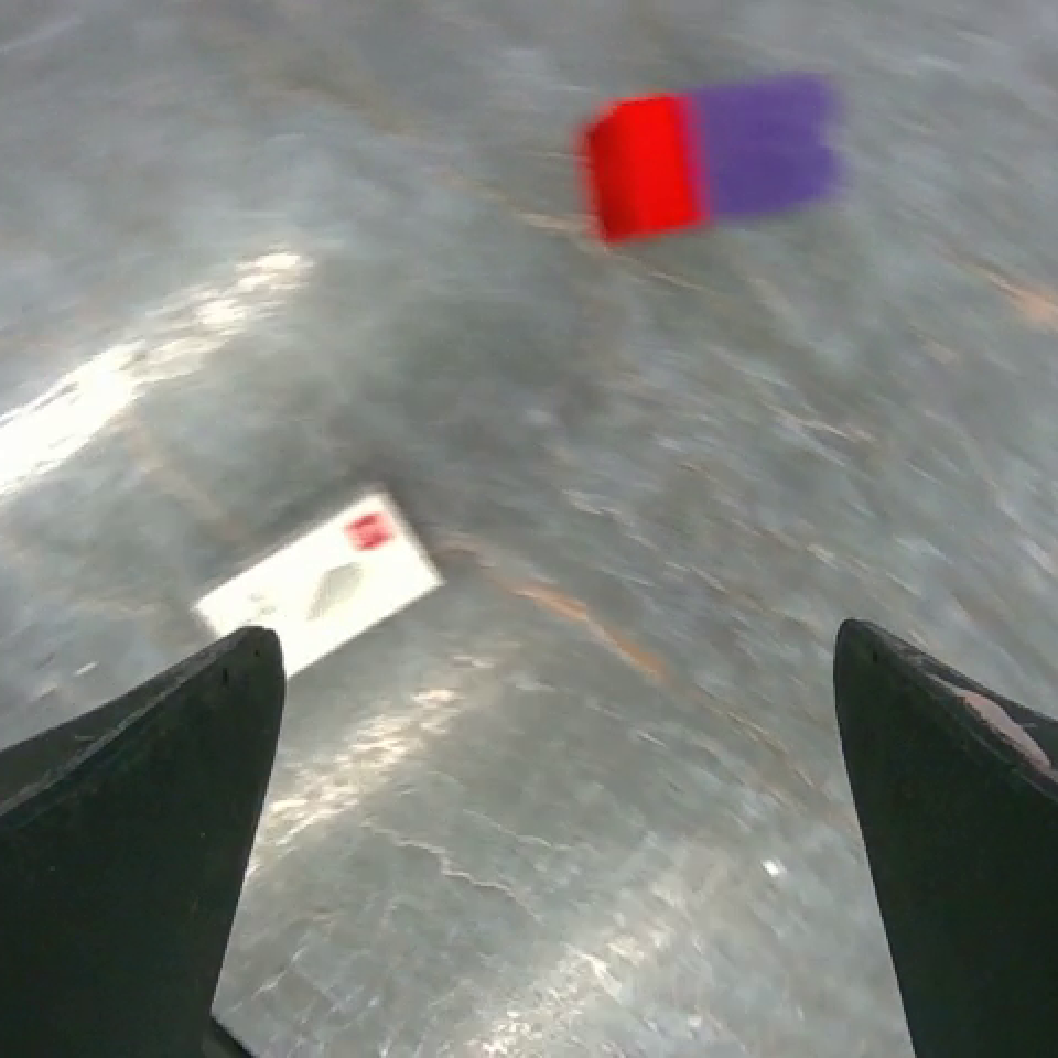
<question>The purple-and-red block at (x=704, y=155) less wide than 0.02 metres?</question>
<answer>No.</answer>
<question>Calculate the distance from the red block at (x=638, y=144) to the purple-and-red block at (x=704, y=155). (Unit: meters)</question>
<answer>0.017 metres.</answer>
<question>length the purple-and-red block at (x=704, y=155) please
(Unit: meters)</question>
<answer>0.062 metres.</answer>
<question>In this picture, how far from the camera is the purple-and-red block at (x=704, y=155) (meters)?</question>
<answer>0.235 metres.</answer>
